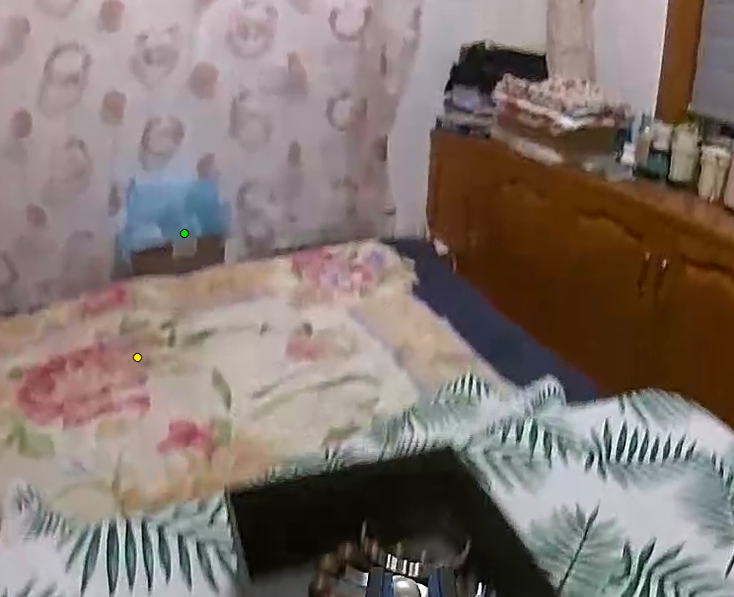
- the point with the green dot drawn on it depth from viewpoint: 1.94 m
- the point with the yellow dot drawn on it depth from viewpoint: 1.10 m
